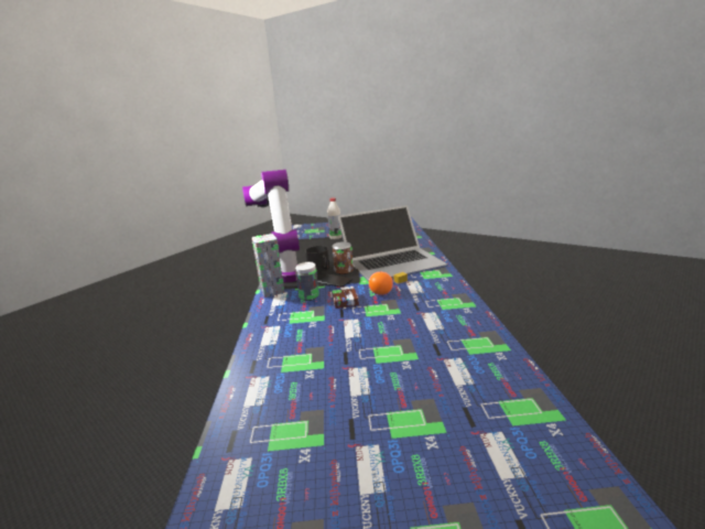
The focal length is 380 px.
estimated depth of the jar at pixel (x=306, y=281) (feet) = 4.1
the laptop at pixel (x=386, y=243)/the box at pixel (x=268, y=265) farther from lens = laptop
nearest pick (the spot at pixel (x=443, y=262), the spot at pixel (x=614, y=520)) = spot at pixel (x=614, y=520)
